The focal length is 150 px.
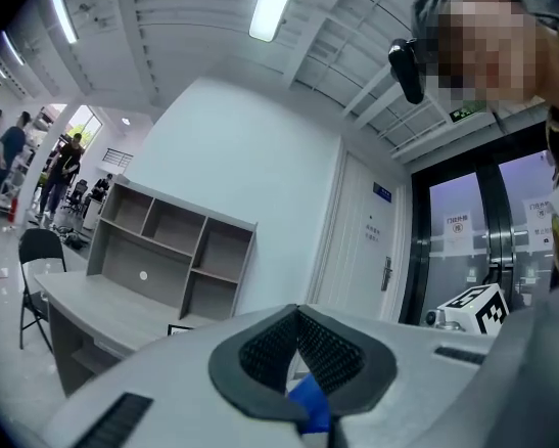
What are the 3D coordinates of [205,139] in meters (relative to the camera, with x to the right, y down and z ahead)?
(-0.512, -0.579, 0.961)

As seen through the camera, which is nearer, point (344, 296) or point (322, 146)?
point (344, 296)

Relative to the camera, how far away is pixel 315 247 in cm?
105.2

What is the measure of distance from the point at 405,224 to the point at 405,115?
1229 millimetres

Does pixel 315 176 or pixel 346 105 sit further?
pixel 346 105

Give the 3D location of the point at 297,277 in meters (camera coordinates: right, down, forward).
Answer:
(0.119, 0.359, 0.984)

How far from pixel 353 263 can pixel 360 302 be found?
36.4 centimetres

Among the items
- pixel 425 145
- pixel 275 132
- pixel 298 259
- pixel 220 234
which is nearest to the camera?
pixel 220 234

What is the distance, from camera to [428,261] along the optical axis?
1.208 meters

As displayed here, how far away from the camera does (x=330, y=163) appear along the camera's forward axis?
3.977ft

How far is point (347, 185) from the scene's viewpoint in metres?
1.258

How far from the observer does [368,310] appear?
1.135 m

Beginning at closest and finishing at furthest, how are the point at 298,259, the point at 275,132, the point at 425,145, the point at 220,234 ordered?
the point at 220,234
the point at 298,259
the point at 275,132
the point at 425,145

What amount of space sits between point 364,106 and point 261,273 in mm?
1937

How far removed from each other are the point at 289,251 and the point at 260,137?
850mm

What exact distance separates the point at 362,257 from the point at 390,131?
149.7cm

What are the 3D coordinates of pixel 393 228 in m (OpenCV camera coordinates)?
(1.212, 0.036, 1.378)

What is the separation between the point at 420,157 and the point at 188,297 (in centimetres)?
283.4

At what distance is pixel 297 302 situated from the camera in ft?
3.132

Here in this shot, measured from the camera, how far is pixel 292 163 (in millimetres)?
1111

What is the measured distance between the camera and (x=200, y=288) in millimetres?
813

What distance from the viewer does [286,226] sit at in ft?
3.345

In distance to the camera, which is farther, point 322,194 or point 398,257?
point 398,257
